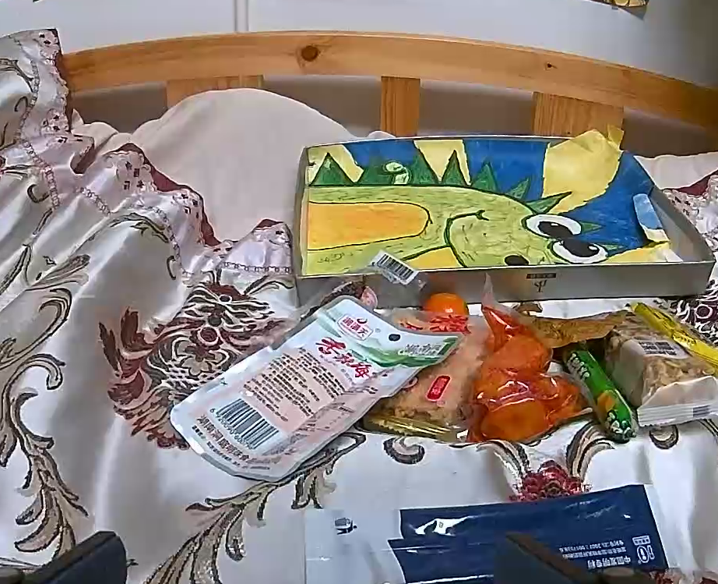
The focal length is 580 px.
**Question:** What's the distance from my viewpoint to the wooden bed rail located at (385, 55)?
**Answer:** Approximately 64.2 centimetres.

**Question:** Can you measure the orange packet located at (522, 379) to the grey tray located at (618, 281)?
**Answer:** Approximately 19.0 centimetres.

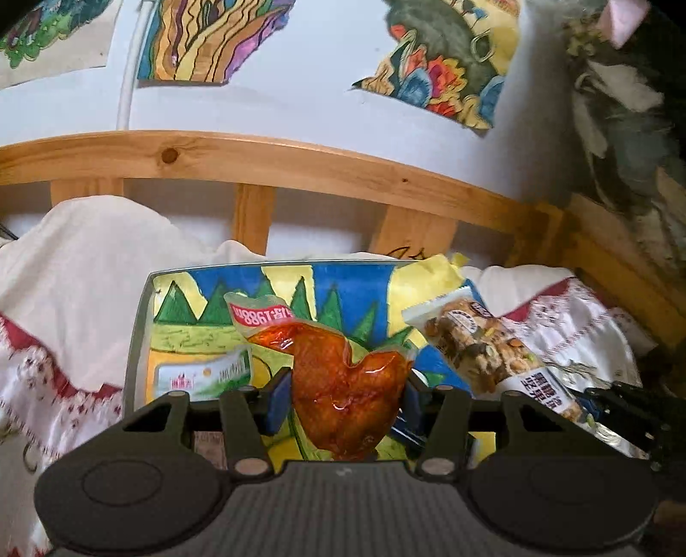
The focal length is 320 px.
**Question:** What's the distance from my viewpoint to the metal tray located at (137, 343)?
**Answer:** Approximately 23.2 centimetres.

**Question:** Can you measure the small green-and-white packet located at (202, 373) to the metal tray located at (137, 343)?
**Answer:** Approximately 6.5 centimetres.

